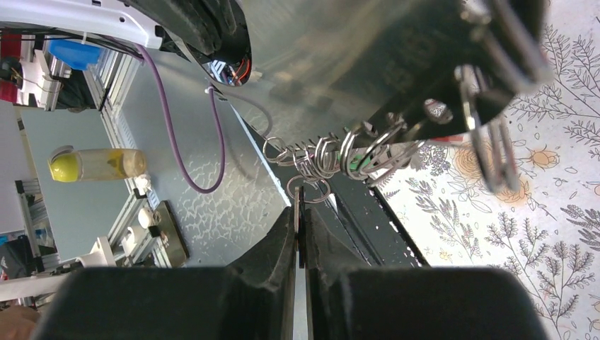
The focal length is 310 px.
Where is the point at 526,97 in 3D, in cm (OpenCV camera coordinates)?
(20.8, -7.1, 28.1)

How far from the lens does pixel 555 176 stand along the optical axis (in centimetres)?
27.3

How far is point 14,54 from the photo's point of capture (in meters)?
1.184

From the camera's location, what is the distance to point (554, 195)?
0.275m

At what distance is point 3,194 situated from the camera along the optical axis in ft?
5.890

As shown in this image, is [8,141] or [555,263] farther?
[8,141]

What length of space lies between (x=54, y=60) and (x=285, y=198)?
1.115 meters

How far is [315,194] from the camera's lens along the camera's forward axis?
432 millimetres

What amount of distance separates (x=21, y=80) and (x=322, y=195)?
1.307 m

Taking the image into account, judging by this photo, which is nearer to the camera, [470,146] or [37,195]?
[470,146]

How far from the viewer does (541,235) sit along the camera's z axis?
11.11 inches

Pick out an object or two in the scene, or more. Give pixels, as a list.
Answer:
- thin flat key (298, 201)

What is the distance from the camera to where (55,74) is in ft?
3.546

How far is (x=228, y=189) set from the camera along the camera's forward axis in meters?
0.554

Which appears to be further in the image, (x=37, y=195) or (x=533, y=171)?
(x=37, y=195)

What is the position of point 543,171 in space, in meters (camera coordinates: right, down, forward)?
(0.221, -0.002, 0.277)

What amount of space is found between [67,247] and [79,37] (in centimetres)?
152.6

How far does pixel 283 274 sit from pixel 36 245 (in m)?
2.283
